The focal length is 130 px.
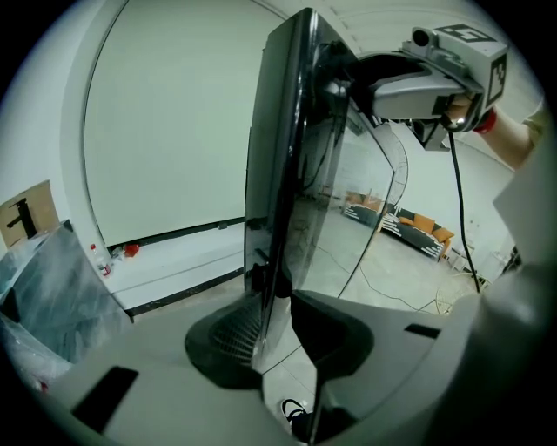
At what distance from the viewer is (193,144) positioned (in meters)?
0.669

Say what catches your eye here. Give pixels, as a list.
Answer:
- fridge door (283, 131)

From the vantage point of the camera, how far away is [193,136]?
0.647 m

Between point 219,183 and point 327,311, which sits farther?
point 219,183

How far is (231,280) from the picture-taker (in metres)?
1.103

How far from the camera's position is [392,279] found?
4.324 feet

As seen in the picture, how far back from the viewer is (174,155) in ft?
2.050

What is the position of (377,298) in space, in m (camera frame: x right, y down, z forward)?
(1.038, 0.764, 1.066)

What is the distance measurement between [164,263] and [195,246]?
0.818 ft

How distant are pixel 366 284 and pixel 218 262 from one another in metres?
1.527

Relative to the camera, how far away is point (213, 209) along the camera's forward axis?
37.41 inches

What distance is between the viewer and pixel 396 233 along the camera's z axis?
2.300 metres

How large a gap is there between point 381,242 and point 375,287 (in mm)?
1364

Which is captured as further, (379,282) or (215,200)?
(379,282)

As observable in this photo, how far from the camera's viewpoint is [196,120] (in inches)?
24.05

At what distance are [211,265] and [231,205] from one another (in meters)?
0.499

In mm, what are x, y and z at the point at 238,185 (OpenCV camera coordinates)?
(-313, -318, 1002)

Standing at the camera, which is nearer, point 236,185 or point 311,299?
point 311,299
